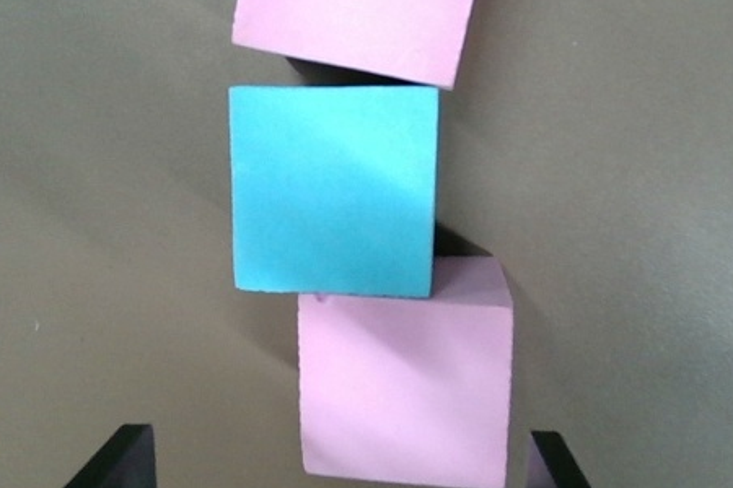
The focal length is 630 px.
The side offset from the fingertips to the pink block seen at <406, 373> works out to two centimetres to the right.
The sideways and vertical offset from the gripper's axis to the light blue block seen at <334, 189> is zero centimetres to the left and seven centimetres up.
Along the tool axis, the light blue block seen at <334, 189> sits beyond the tool tip by two centimetres.
Aiming the end effector at the pink block seen at <406, 373> requires, in the camera image, a move up.
